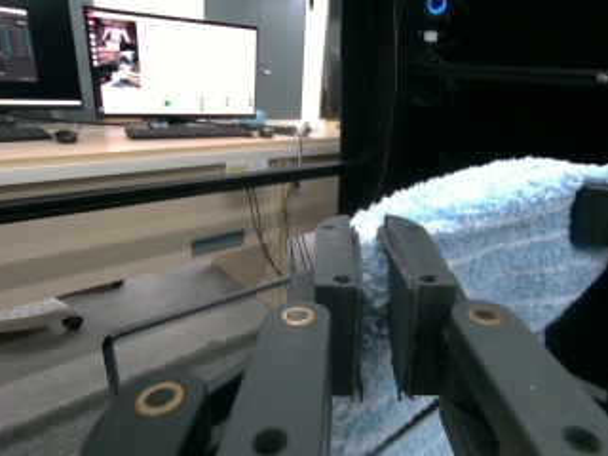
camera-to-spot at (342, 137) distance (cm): 136.7
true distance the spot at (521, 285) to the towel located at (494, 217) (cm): 3.5
